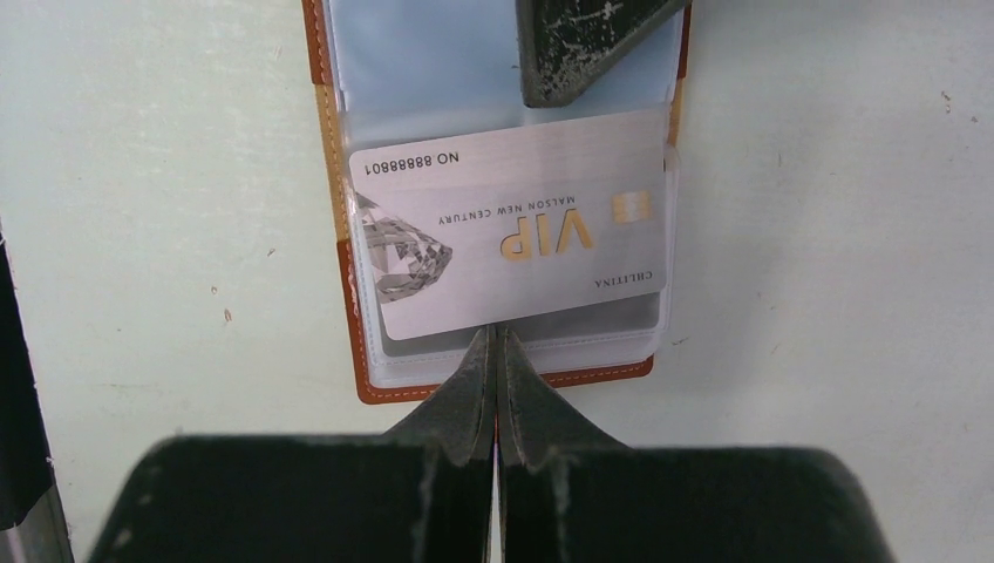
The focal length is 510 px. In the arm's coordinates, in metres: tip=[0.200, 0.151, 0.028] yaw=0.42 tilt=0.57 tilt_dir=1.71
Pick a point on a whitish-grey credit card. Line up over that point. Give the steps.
Whitish-grey credit card: at (512, 216)
Going straight down, the gripper lands at: (485, 311)
Gap right in the image ≈ 0.005 m
Gap up in the image ≈ 0.036 m
Image right, in the arm's axes = (cos(yaw), sin(yaw)) = (cos(0.42), sin(0.42)) = (0.913, 0.408)
Image up, in the arm's axes = (-sin(yaw), cos(yaw)) = (-0.408, 0.913)
Move = gap right · image right + gap up · image up = 0.005 · (0.913, 0.408) + 0.036 · (-0.408, 0.913) = (-0.010, 0.035) m
New position = tip + move = (0.200, 0.151) + (-0.010, 0.035) = (0.190, 0.186) m
Distance to move = √((-0.010)² + 0.035²) = 0.036 m
Lined up before the move (within 0.02 m)? 0.036 ≥ 0.02, so no
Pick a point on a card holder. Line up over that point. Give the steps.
Card holder: at (591, 343)
Going straight down, the gripper lands at: (485, 311)
Gap right in the image ≈ 0.032 m
Gap up in the image ≈ -0.007 m
Image right, in the arm's axes = (cos(yaw), sin(yaw)) = (cos(0.42), sin(0.42)) = (0.913, 0.408)
Image up, in the arm's axes = (-sin(yaw), cos(yaw)) = (-0.408, 0.913)
Move = gap right · image right + gap up · image up = 0.032 · (0.913, 0.408) + (-0.007) · (-0.408, 0.913) = (0.032, 0.007) m
New position = tip + move = (0.200, 0.151) + (0.032, 0.007) = (0.232, 0.158) m
Distance to move = √(0.032² + 0.007²) = 0.033 m
Lined up before the move (within 0.02 m)? 0.033 ≥ 0.02, so no
